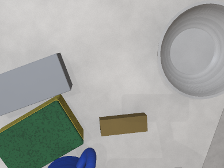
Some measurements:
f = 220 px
- What's the camera's distance to the surface at (214, 147)?
- 1.024 m
- Distance of the surface at (181, 99) from camera < 0.1 m? Yes or no?
- No
- Tell which is farther away: the surface at (222, 95) or the surface at (28, 91).
- The surface at (222, 95)
- Measure how far the block at (23, 86) and the sponge at (38, 137) are from each other.
- 0.058 m
- How far are the surface at (198, 64) and the surface at (214, 147) from each other?
- 0.882 m
- Camera-to-sponge at (38, 137) range?
- 0.229 m
- Roughly how far is the surface at (182, 166) from the surface at (181, 99) in the actual scene?
- 0.094 m
